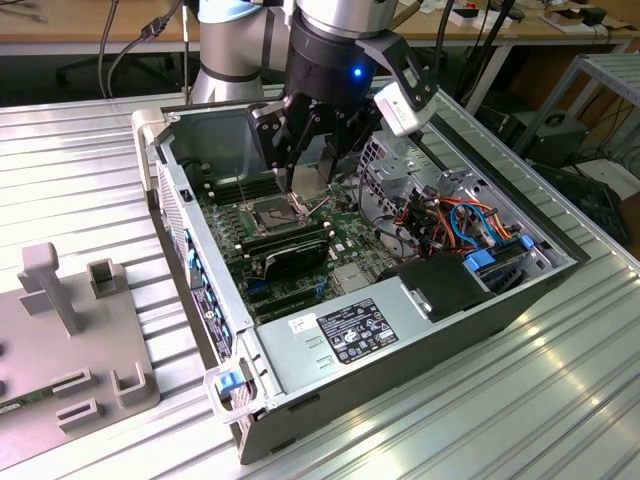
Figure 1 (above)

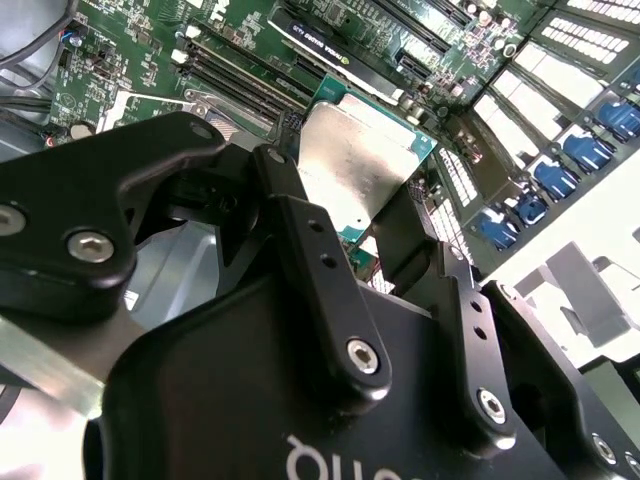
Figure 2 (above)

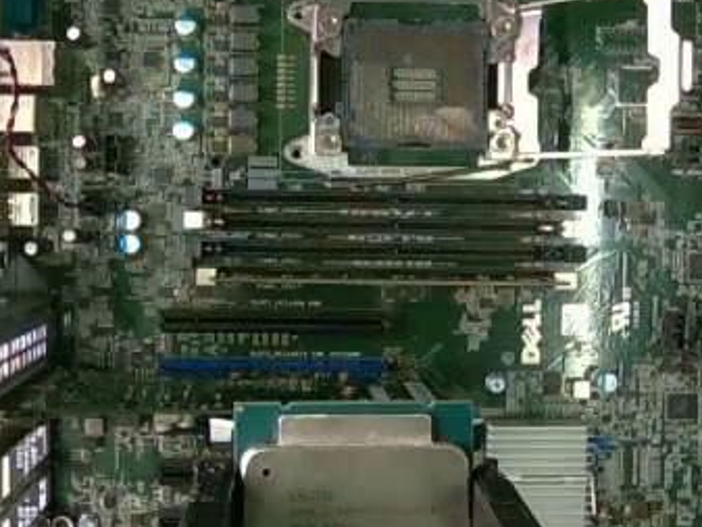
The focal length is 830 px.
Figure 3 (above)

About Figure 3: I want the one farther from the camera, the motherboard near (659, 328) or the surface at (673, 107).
motherboard near (659, 328)

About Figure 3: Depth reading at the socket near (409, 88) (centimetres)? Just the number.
33.1

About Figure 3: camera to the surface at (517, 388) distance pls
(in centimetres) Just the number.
34.5

